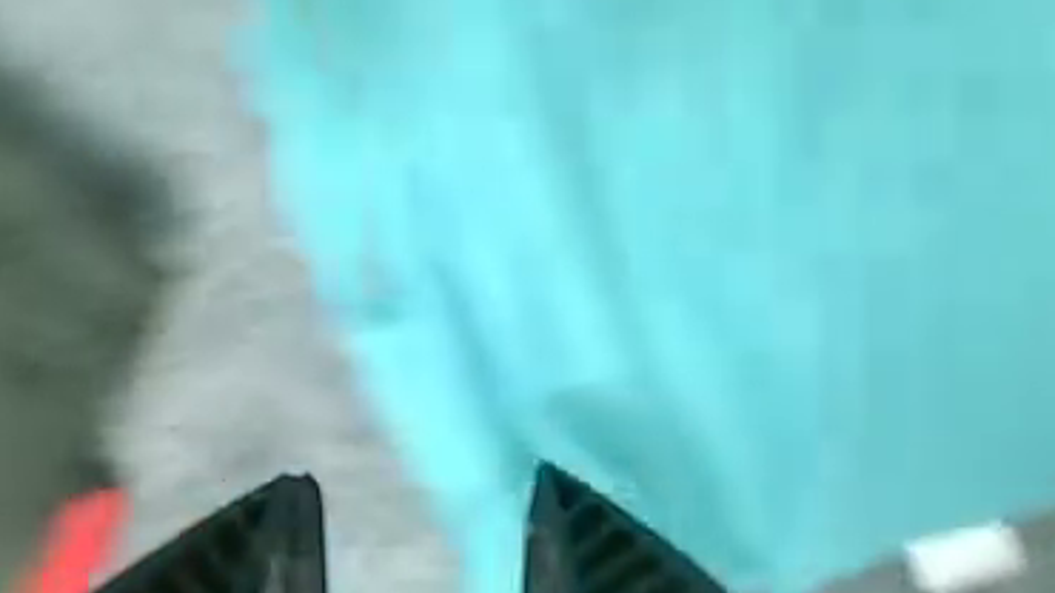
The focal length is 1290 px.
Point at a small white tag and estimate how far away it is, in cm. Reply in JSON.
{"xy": [956, 563], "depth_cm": 20.7}
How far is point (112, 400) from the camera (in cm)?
17.2
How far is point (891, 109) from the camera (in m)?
0.163
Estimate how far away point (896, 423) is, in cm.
19.2
